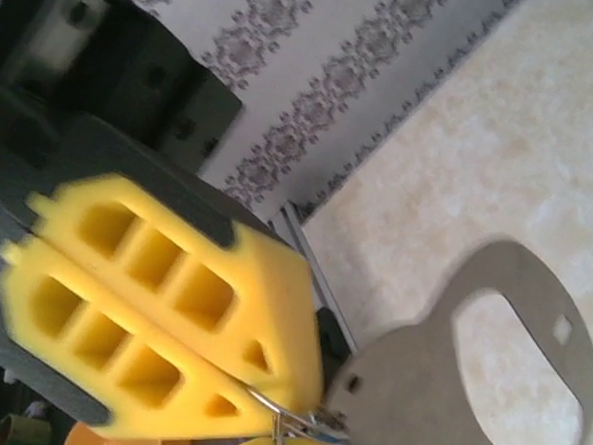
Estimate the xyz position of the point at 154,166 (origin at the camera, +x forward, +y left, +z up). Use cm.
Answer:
(10.5, 2.8, 1.1)

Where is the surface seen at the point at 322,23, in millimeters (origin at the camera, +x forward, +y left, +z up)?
(667, -31, 243)

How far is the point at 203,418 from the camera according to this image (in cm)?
10.1

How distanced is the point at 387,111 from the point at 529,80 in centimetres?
22.0

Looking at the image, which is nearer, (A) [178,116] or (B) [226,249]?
(B) [226,249]

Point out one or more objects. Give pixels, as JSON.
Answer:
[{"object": "wire", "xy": [267, 402]}]

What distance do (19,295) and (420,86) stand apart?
72.3cm

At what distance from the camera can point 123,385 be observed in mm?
103

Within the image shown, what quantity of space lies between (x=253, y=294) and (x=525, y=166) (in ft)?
1.649

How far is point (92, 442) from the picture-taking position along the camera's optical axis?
80.8cm

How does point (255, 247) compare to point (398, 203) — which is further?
point (398, 203)

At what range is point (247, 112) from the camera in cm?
70.8

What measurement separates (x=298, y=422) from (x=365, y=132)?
2.312ft

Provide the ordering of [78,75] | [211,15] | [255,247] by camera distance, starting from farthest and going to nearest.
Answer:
[211,15] > [78,75] > [255,247]

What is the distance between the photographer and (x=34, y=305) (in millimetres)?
105

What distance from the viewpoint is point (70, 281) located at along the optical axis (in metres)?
0.103

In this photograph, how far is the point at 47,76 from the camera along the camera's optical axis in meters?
0.126

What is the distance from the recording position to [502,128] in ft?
1.906
